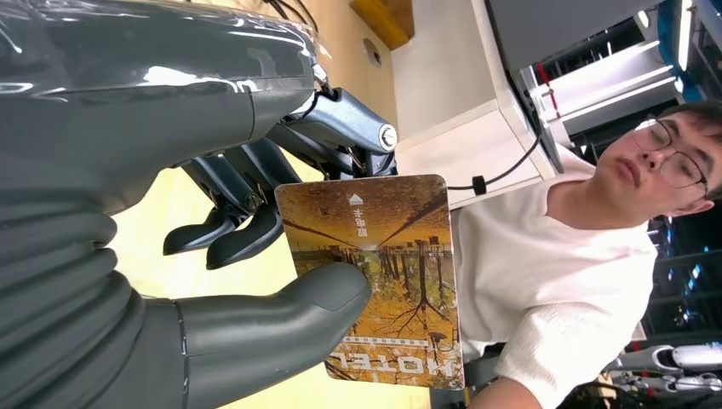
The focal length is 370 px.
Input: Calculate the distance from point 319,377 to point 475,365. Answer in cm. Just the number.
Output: 59.9
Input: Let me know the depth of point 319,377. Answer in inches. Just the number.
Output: 15.2
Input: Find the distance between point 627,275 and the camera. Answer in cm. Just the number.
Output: 61.5
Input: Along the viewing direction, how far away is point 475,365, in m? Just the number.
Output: 0.860
